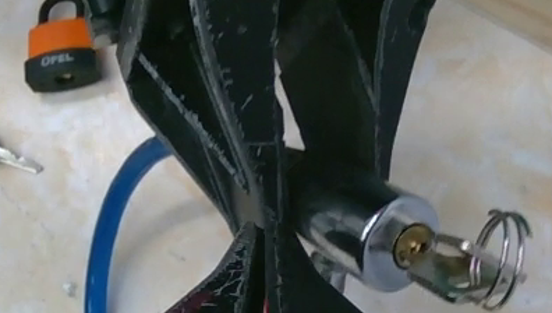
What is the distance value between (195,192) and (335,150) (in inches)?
8.03

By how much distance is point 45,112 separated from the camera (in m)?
0.391

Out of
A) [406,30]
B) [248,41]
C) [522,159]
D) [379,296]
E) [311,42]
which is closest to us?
[248,41]

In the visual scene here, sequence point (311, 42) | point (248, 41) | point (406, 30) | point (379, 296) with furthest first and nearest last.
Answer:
1. point (379, 296)
2. point (311, 42)
3. point (406, 30)
4. point (248, 41)

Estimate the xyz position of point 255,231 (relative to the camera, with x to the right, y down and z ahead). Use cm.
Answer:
(-0.4, 1.7, 13.6)

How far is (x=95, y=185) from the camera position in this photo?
0.372 meters

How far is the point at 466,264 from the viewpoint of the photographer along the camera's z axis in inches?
4.95

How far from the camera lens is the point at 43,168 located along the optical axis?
378 mm

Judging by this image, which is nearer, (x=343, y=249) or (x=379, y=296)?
(x=343, y=249)

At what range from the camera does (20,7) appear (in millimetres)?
420

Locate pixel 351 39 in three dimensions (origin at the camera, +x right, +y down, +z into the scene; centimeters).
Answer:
(2.0, -3.0, 15.5)

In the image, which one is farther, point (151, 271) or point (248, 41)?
point (151, 271)

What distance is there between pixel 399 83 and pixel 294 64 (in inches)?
1.53

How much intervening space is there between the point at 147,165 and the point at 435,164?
17.6cm

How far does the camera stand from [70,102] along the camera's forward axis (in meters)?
0.393

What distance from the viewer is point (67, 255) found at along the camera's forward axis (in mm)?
358

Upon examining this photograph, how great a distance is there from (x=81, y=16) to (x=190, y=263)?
0.596 ft

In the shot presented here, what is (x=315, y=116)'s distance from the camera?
0.181 metres

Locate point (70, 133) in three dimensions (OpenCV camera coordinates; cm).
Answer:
(-13.1, -1.5, 38.5)

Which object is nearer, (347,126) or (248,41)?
(248,41)

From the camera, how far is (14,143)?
0.385 meters

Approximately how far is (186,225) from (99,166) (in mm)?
68

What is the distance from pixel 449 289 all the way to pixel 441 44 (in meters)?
0.299
